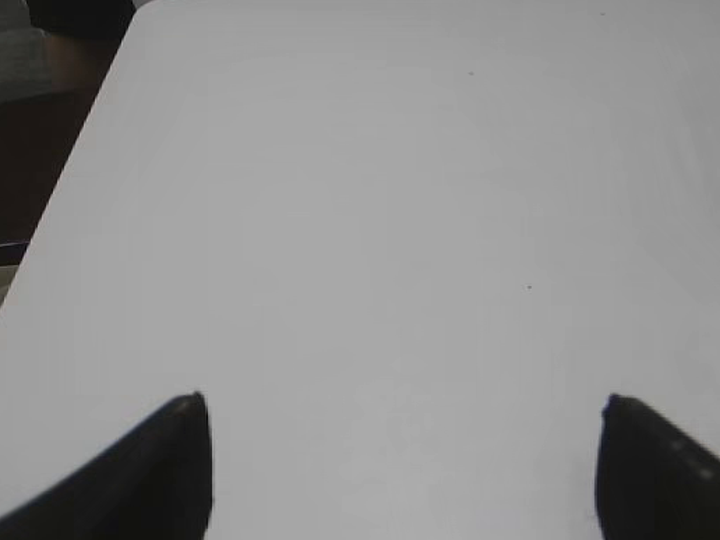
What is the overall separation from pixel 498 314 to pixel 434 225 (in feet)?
0.237

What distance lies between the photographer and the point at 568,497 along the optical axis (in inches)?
10.91

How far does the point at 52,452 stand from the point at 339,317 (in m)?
0.147

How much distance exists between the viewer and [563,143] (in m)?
0.422

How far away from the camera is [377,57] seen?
505mm

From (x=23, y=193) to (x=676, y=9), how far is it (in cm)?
60.5

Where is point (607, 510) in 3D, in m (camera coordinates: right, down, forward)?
(0.040, 0.039, 0.111)

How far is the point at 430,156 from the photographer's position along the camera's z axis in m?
0.429

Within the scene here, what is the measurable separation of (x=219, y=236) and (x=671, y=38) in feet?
1.133

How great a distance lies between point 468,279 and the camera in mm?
359

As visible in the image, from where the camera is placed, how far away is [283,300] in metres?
0.366

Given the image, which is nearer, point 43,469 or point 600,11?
point 43,469

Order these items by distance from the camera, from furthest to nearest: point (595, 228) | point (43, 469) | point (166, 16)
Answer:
point (166, 16) → point (595, 228) → point (43, 469)

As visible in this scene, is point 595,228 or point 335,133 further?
point 335,133

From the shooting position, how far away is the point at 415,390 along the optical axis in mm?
320

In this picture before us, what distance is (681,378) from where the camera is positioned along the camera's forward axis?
30.5cm

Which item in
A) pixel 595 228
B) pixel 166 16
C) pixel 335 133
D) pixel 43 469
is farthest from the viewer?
pixel 166 16

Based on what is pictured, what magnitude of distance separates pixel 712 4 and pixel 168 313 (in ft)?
1.465

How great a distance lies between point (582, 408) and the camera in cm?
30.2

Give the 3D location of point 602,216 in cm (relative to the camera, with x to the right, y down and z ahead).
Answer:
(13.5, -3.0, 37.7)

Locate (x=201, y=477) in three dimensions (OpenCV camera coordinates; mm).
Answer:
(-26, 34, 115)

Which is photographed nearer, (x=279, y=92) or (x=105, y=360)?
(x=105, y=360)

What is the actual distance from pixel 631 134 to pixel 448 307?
0.176 meters
